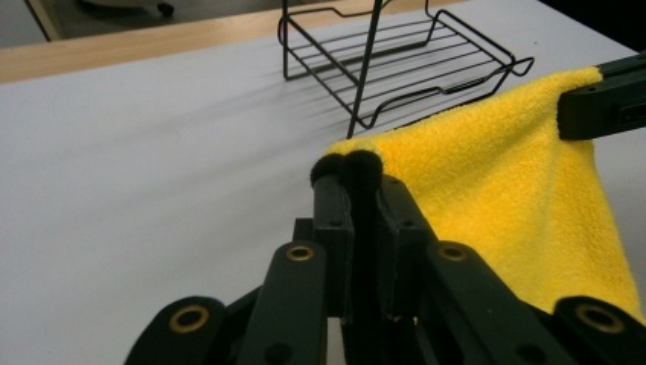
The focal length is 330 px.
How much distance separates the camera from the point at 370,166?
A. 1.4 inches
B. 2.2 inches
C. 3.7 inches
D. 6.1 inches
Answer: C.
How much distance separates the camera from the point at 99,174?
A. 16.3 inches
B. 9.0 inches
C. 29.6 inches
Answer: B.
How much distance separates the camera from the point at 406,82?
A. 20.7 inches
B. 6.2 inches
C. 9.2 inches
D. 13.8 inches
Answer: D.
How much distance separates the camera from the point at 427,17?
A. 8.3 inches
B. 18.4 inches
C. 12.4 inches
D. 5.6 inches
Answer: B.
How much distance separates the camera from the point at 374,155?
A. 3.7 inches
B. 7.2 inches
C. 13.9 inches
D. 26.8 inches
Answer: A.
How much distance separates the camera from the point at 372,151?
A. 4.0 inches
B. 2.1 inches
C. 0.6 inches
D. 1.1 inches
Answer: A.
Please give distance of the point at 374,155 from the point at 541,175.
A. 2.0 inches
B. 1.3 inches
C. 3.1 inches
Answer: C.
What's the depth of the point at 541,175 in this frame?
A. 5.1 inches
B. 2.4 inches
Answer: A.
